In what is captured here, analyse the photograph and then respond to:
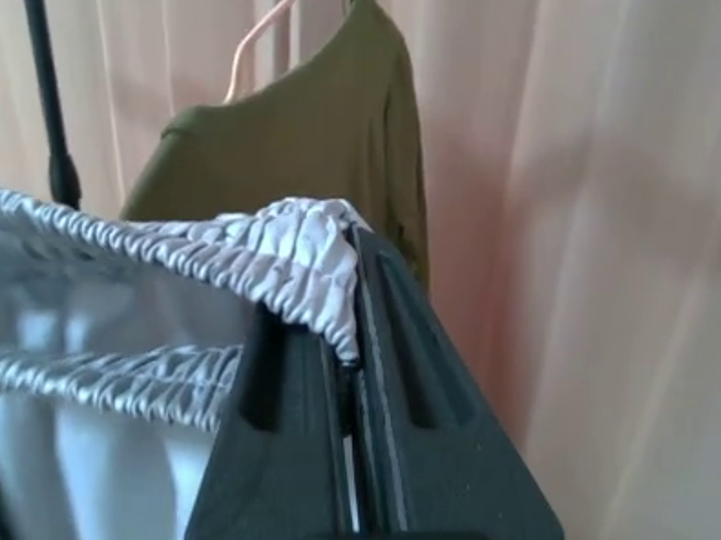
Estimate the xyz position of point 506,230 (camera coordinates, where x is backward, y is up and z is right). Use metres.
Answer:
(-0.639, 0.041, 0.151)

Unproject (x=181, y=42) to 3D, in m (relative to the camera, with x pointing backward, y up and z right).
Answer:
(-0.727, 0.288, -0.225)

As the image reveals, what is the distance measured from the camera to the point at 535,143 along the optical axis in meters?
0.59

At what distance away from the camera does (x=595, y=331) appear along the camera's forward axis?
0.64 metres

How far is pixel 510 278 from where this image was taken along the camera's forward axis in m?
0.66

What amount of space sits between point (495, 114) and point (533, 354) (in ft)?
0.88

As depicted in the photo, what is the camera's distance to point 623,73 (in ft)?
1.75

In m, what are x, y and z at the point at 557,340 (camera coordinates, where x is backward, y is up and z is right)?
(-0.660, -0.076, 0.209)

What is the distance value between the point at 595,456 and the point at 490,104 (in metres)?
0.41

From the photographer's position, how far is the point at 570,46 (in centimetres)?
54.3

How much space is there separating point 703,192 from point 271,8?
1.539 feet

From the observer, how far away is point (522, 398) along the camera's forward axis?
0.71m

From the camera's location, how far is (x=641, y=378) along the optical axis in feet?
2.08

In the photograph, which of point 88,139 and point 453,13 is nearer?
point 453,13

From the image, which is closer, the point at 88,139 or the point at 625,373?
the point at 625,373

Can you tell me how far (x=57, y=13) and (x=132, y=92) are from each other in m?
0.17

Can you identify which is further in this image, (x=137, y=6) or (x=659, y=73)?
(x=137, y=6)

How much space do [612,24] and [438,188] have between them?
219 mm

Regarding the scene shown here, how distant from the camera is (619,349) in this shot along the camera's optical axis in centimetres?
63.2

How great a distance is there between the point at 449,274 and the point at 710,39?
1.053 feet

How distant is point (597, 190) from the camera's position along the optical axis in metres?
0.58
